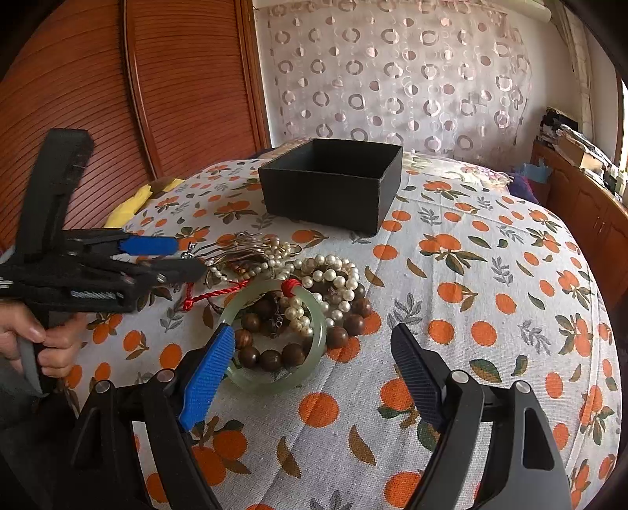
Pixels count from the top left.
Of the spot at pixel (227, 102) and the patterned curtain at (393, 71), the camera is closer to the spot at pixel (227, 102).
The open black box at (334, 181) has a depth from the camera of 20.1 centimeters.
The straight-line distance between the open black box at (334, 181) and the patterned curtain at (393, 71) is 201.3 centimeters.
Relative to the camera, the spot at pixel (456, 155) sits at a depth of 165.5 centimeters.
